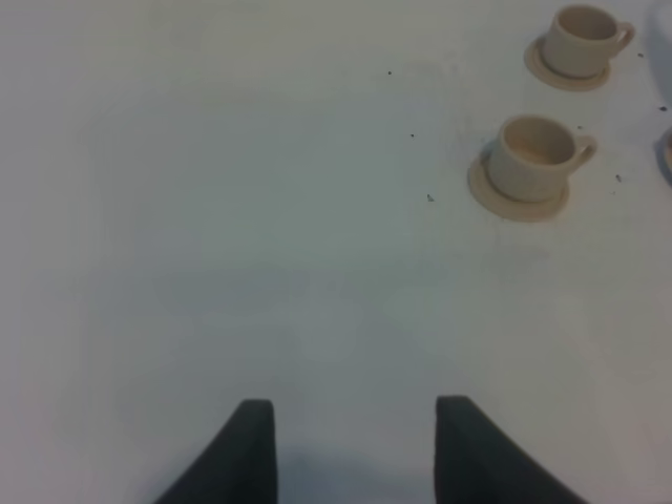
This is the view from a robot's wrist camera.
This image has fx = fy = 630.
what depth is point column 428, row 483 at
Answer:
Looks like 319 millimetres.
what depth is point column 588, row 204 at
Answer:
Looks like 434 millimetres.
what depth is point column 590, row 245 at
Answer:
Looks like 413 millimetres.
